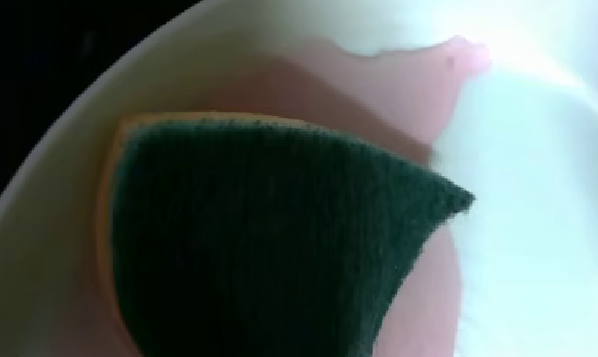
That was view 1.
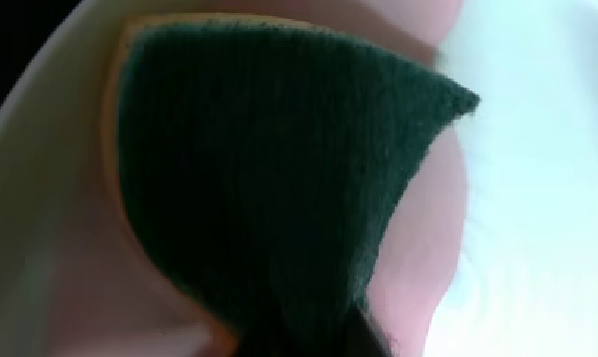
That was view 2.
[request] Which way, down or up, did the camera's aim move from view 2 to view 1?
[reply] up
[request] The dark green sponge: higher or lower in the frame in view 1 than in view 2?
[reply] lower
